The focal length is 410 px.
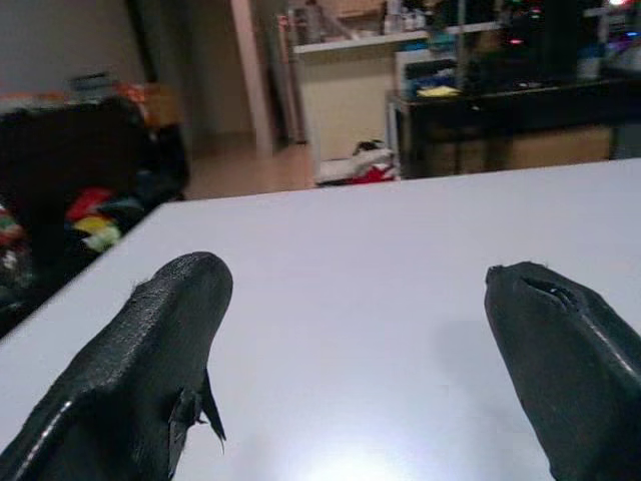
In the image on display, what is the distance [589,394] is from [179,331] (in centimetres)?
7.1

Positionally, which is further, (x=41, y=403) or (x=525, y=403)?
(x=525, y=403)

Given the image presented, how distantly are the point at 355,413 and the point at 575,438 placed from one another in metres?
0.19

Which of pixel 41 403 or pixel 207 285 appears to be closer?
pixel 41 403

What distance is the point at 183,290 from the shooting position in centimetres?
7.8

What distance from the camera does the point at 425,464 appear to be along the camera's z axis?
211 mm

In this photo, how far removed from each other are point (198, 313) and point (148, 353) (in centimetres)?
1.9

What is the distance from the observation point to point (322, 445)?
23.1 centimetres

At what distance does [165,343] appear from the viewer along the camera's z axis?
67mm

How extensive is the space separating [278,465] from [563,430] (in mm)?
186

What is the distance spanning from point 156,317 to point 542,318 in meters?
0.07

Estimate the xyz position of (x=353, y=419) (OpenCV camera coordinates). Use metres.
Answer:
(0.019, 0.108, 0.244)

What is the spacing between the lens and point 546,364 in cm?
7.7

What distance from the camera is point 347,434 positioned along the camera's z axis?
23.5cm

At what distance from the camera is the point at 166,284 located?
0.08 metres

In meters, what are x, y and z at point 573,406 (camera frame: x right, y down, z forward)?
(0.044, 0.029, 0.070)

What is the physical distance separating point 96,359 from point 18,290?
1.11 m

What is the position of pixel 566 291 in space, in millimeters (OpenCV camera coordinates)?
(46, 9, 75)

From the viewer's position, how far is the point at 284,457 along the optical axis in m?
0.23

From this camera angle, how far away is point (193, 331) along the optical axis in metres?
0.08
